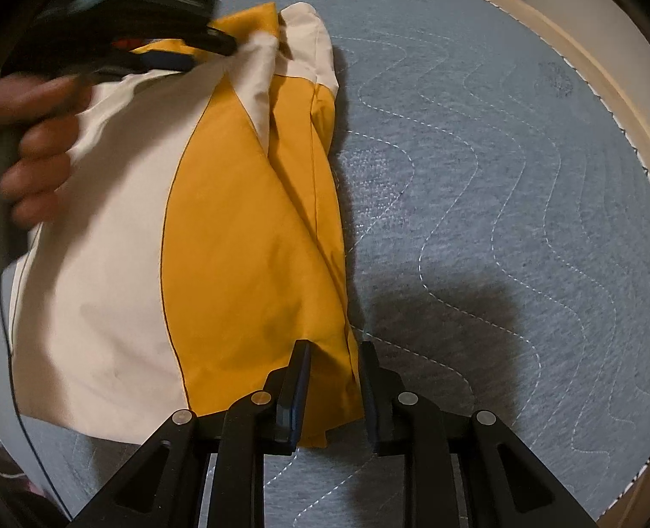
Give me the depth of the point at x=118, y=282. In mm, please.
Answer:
142 millimeters
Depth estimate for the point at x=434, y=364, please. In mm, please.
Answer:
136 millimeters
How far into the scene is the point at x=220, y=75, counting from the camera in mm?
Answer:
167 millimeters
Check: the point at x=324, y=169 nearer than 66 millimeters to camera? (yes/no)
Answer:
No
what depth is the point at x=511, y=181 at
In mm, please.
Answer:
161 millimeters
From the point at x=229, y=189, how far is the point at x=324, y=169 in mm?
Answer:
56 millimeters
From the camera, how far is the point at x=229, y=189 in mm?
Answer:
141 millimeters
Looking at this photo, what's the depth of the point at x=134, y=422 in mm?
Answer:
131 millimeters
